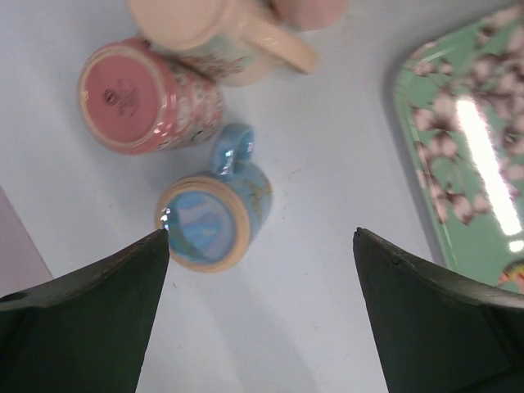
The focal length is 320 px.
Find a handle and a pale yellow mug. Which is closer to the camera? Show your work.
Handle: at (233, 149), depth: about 26.2 cm
Pale yellow mug: at (230, 40), depth: about 21.6 cm
Depths: 21.6 < 26.2
Closer to the camera: pale yellow mug
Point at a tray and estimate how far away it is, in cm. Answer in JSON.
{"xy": [459, 88], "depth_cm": 29.5}
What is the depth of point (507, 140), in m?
0.30
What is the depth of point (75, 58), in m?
0.37
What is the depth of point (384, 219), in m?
0.34
